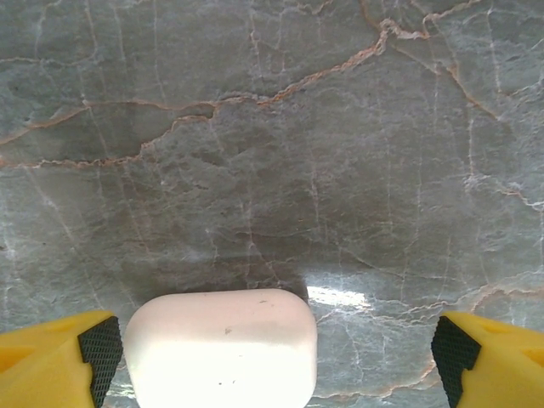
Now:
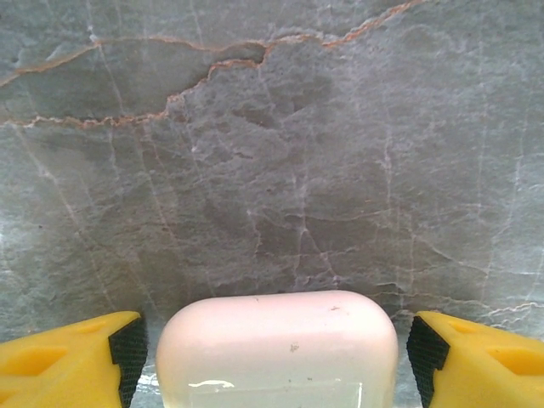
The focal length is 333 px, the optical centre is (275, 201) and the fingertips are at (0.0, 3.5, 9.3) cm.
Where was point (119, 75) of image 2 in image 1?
[104, 128]
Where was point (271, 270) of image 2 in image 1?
[227, 277]
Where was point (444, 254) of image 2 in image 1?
[367, 262]
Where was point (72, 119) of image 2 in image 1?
[69, 161]
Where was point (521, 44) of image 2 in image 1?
[410, 100]
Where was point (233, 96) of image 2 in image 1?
[191, 142]
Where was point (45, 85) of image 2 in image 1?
[49, 137]
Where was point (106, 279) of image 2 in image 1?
[96, 285]
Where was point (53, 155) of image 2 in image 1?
[54, 188]
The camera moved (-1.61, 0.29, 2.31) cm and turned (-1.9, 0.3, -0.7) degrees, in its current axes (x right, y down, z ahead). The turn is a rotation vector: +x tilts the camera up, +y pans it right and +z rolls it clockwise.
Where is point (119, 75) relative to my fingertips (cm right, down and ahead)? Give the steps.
Match in image 1: (104, 128)
Lens distortion: small
With the camera's turn undone = (104, 128) rotated by (1.9, -0.3, 0.7) degrees = (101, 114)
Disparity in y = 114 - 75 = 39 px
Pixels from centre = 114 - 201 = -87 px
Depth = (focal length * move down - pixels from centre * move ahead) / disparity = (333 * 0.29 - (-87) * 2.31) / 39 = (96.57 - (-200.97)) / 39 = 297.54 / 39 = 7.6 cm
Right of the camera = (x - centre x) * depth / focal length = (119 - 275) * 7.6 / 333 = -3.6 cm
Down from the camera = (y - centre y) * depth / focal length = (75 - 201) * 7.6 / 333 = -2.9 cm
From the fingertips = (right, down, depth) - fingertips = (-3.6, -2.9, 7.6) - (0.0, 3.5, 9.3) = (-3.6, -6.4, -1.7) cm
Between the fingers? no
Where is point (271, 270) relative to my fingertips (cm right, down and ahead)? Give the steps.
Match in image 1: (227, 277)
Lens distortion: small
With the camera's turn undone = (227, 277) rotated by (1.9, -0.3, 0.7) degrees = (225, 265)
Disparity in x = 225 - 271 = -46 px
Pixels from centre = 225 - 275 = -50 px
Depth = (focal length * move right - pixels from centre * move ahead) / disparity = (333 * (-1.61) - (-50) * 2.31) / (-46) = (-536.13 - (-115.5)) / (-46) = -420.63 / (-46) = 9.1 cm
Right of the camera = (x - centre x) * depth / focal length = (271 - 275) * 9.1 / 333 = -0.1 cm
Down from the camera = (y - centre y) * depth / focal length = (270 - 201) * 9.1 / 333 = 1.9 cm
From the fingertips = (right, down, depth) - fingertips = (-0.1, 1.9, 9.1) - (0.0, 3.5, 9.3) = (-0.1, -1.6, -0.2) cm
Between the fingers? maybe
